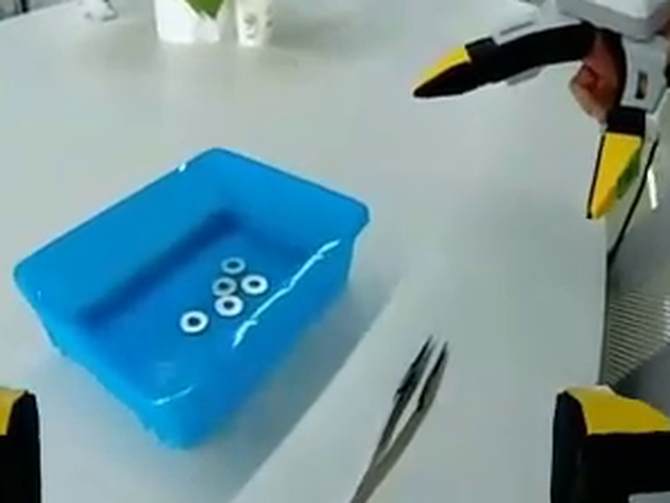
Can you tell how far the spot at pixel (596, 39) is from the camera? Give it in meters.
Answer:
0.255 meters.
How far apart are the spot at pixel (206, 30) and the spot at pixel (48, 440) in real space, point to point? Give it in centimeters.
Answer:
Roughly 62.9 centimeters.
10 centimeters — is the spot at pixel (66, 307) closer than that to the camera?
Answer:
nope
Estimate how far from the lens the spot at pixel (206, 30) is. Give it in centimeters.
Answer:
That's 64.5 centimeters.
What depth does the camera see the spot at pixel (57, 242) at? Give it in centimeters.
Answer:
Depth: 21.9 centimeters.
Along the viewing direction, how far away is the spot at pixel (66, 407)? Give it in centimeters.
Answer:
It's 20.4 centimeters away.
